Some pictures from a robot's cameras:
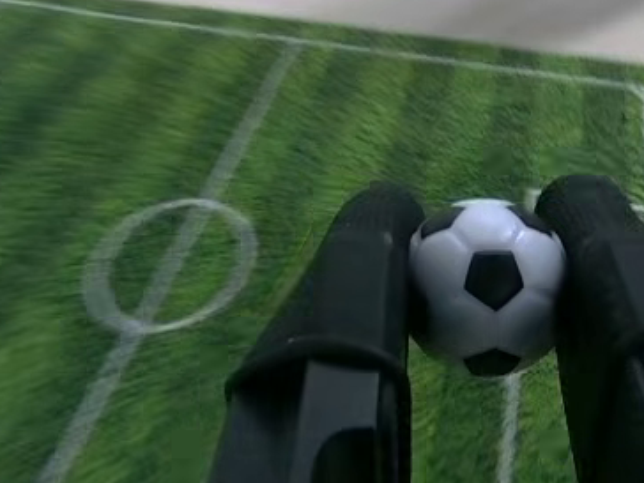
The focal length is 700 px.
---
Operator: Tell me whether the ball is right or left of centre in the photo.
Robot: Right.
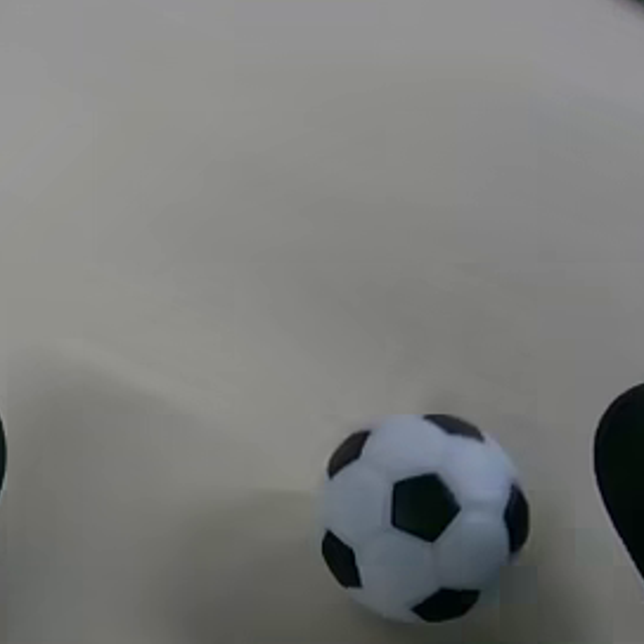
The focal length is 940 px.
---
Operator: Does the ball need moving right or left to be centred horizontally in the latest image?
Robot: Left.
